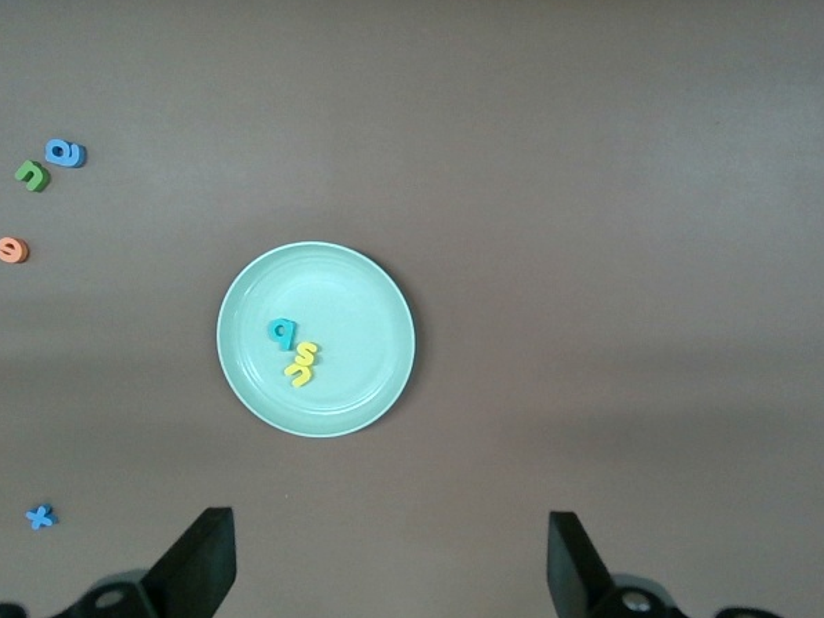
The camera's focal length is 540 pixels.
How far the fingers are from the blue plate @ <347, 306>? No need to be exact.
The gap between the jaw tips and the blue plate @ <347, 306> is about 40cm.
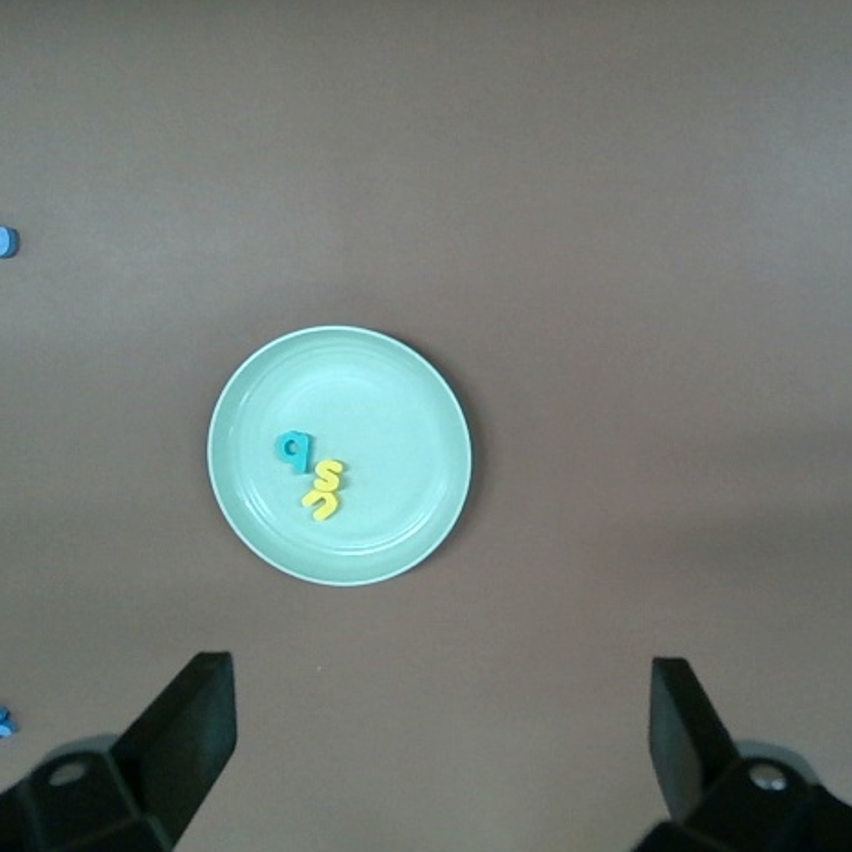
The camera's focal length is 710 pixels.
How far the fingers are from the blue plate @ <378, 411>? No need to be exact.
The gap between the jaw tips and the blue plate @ <378, 411> is about 39cm.
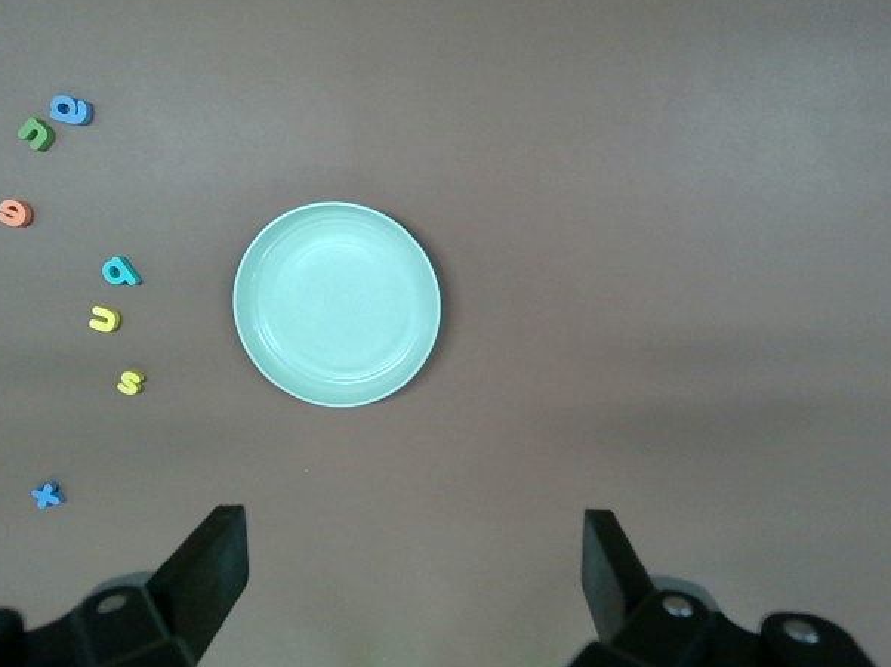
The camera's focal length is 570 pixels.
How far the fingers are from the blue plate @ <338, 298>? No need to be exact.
The gap between the jaw tips and the blue plate @ <338, 298> is about 42cm.
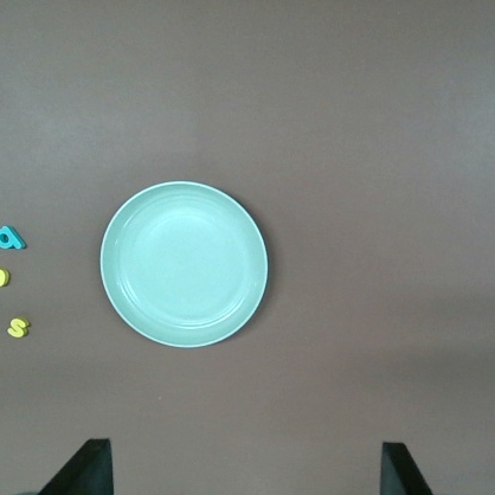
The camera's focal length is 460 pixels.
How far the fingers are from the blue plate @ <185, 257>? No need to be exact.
The gap between the jaw tips and the blue plate @ <185, 257> is about 42cm.
